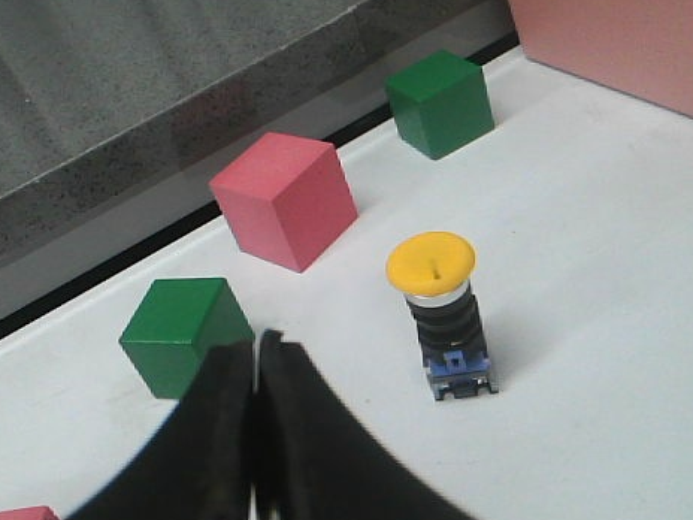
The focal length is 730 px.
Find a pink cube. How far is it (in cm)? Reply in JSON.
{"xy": [284, 196], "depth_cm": 43.5}
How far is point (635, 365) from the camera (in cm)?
32.7
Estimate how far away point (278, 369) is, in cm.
10.8
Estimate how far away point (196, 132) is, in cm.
50.7
